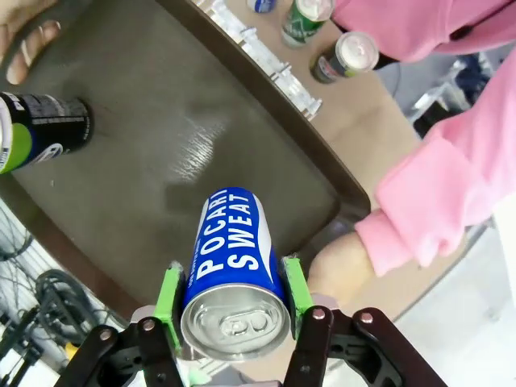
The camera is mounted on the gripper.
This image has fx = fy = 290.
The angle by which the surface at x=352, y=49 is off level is 10 degrees.
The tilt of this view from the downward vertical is 15 degrees.
